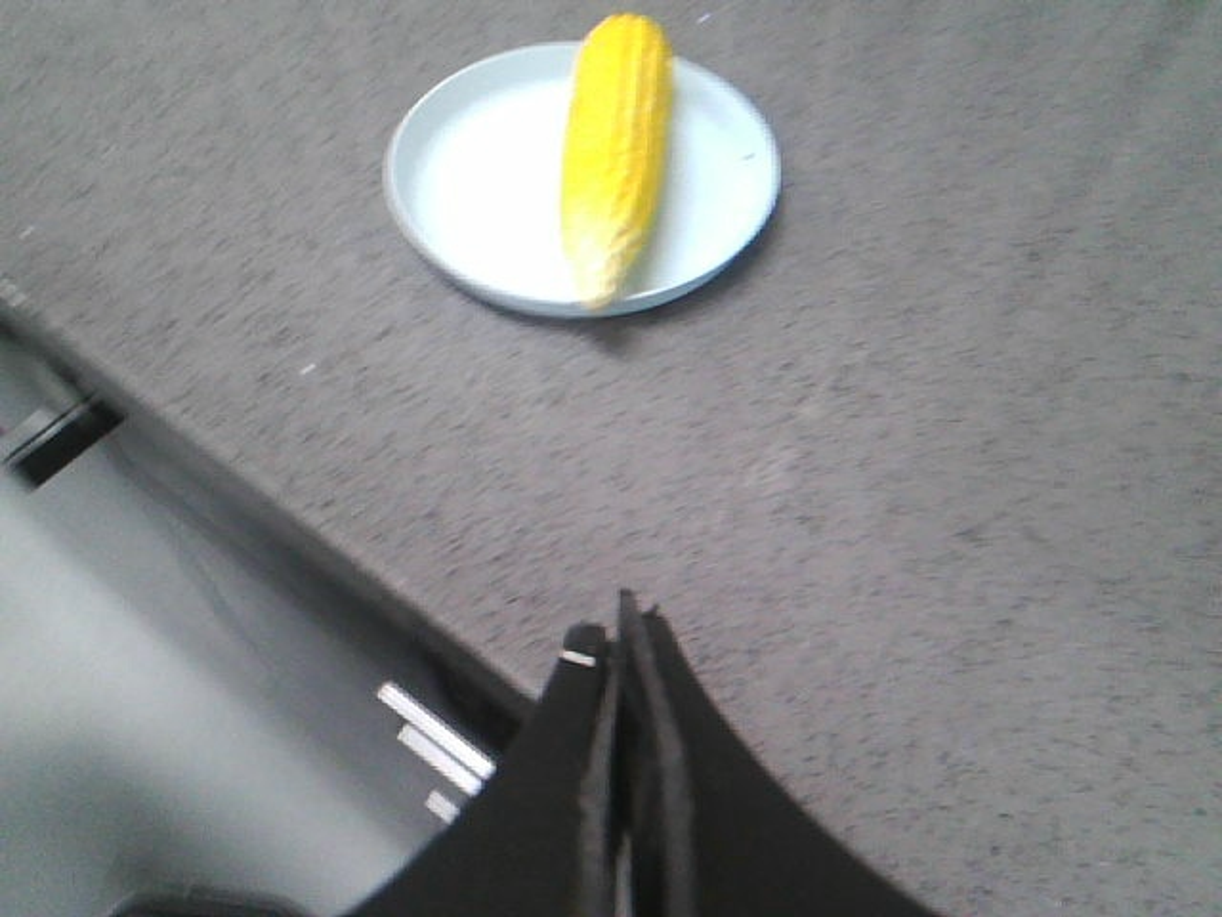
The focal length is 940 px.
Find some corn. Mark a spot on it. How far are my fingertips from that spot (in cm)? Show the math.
Where the fingertips would meet: pixel (629, 694), depth ~ 11.7 cm
Corn: pixel (621, 77), depth ~ 43.3 cm
Ahead = object depth - fingertip depth = 43.3 - 11.7 = 31.6 cm
Right of the fingertips ~ 0.5 cm
Down from the fingertips ~ -19.6 cm
Total distance = sqrt(ahead**2 + right**2 + down**2) = sqrt(31.6**2 + 0.5**2 + (-19.6)**2) = 37.2 cm
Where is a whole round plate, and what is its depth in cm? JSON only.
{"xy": [472, 157], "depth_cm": 47.1}
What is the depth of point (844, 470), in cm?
37.5
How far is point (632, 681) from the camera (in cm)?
9.6
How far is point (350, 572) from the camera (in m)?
0.36
